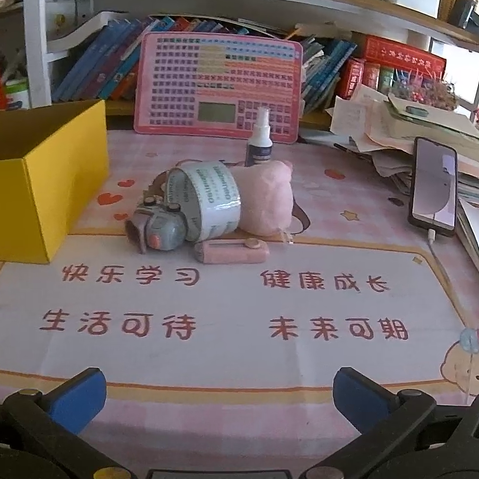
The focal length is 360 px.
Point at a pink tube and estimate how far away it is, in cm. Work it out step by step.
Location: (232, 251)
Edge pixels: (194, 252), (269, 250)
Size in the image = sqrt((269 - 194)^2 + (252 - 250)^2) = 75 px
True size ≈ 7.5 cm
Depth = focal length * true size / size in the image = 360 * 7.5 / 75 = 36.0 cm
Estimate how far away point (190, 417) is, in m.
0.239
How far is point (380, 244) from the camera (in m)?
0.414
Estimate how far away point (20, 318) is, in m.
0.290
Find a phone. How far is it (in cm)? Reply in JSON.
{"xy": [435, 183], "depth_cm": 44.5}
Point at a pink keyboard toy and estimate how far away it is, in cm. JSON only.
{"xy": [218, 91], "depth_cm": 62.0}
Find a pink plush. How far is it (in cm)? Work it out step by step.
Location: (269, 195)
Edge pixels: (261, 163), (270, 236)
Size in the image = sqrt((270 - 261)^2 + (236 - 163)^2) = 74 px
True size ≈ 7.9 cm
Depth = focal length * true size / size in the image = 360 * 7.9 / 74 = 38.4 cm
